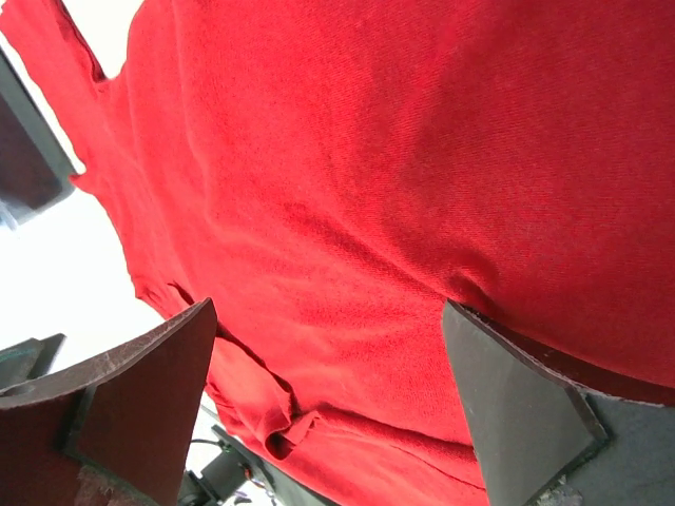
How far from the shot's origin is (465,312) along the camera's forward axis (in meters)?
0.13

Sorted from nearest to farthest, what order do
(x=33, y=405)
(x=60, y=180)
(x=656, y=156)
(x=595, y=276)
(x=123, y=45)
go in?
(x=33, y=405) < (x=656, y=156) < (x=595, y=276) < (x=123, y=45) < (x=60, y=180)

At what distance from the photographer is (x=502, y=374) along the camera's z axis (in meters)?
0.10

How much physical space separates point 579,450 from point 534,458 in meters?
0.02

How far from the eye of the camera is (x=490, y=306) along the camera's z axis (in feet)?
0.44

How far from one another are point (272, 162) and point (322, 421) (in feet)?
0.63

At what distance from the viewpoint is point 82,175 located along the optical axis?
1.426 feet

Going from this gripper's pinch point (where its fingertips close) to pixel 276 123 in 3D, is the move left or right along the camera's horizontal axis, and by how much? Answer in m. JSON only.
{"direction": "left", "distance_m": 0.021}

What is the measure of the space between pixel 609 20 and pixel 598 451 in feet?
0.25

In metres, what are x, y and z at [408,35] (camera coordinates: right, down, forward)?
(0.019, -0.057, 0.106)

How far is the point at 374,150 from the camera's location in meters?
0.13

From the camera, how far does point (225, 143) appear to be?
0.614ft

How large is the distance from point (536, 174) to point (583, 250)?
23 millimetres

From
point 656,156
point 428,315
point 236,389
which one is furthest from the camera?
point 236,389

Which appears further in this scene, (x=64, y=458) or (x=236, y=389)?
(x=236, y=389)

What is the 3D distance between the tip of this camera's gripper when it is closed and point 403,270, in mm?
31

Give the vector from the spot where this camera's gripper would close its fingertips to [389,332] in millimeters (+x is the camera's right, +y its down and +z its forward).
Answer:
(26, 14, 32)

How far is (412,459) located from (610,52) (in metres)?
0.21

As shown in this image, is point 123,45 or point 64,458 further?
point 123,45

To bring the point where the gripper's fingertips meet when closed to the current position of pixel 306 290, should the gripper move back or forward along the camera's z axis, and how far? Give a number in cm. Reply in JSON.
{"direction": "forward", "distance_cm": 6.4}

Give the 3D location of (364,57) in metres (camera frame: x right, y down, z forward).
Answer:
(0.008, -0.057, 0.119)

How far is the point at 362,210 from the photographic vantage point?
0.15 m

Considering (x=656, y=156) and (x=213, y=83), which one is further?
(x=213, y=83)

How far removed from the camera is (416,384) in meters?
0.19

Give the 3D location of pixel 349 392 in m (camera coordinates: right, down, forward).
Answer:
(0.008, 0.080, 0.239)

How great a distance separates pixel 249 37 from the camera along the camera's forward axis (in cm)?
14.7

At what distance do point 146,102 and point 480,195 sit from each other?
198mm
